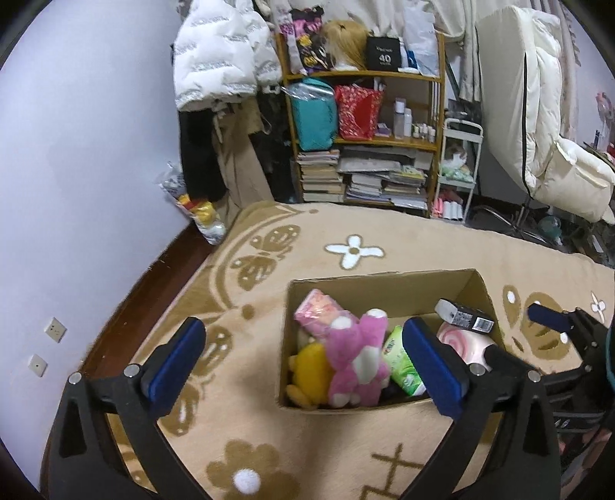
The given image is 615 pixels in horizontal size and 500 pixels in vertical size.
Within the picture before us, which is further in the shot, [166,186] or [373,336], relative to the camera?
[166,186]

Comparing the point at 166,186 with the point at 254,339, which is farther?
the point at 166,186

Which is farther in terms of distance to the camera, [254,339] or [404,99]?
[404,99]

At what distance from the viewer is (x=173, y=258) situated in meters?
1.180

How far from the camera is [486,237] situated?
0.453 meters

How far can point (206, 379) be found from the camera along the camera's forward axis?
0.298 m

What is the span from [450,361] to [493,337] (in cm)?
21.5

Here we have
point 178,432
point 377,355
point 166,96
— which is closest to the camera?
point 377,355

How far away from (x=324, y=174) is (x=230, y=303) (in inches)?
34.64

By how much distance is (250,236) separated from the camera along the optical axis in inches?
22.08

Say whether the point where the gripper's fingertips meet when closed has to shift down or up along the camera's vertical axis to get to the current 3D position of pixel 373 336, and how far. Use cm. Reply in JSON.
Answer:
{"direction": "down", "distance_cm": 4.9}

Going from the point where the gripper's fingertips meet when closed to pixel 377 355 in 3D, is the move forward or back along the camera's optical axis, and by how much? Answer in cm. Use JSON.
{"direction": "forward", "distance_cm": 8.5}

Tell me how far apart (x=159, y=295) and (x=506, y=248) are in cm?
144.5

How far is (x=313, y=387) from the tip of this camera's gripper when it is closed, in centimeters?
13.6

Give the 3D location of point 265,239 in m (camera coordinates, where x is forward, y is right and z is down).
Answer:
(0.540, -0.089, -0.027)

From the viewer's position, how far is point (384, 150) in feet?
3.359

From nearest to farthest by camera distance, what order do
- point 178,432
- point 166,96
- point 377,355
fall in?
point 377,355, point 178,432, point 166,96

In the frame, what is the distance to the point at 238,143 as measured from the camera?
3.249 feet

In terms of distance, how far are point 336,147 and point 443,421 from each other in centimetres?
112.2

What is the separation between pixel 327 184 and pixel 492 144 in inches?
32.97

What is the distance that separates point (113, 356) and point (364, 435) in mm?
1174

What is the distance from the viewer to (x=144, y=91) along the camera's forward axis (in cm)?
73.9

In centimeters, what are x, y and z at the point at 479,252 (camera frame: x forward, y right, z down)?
(42.1, 38.7, 0.2)

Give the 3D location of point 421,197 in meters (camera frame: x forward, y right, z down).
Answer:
(1.101, 0.609, -0.279)

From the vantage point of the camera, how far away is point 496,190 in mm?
1103

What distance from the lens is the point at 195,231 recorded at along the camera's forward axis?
4.274 feet

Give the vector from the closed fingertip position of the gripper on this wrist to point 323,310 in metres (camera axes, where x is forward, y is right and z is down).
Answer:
(0.124, 0.021, 0.030)
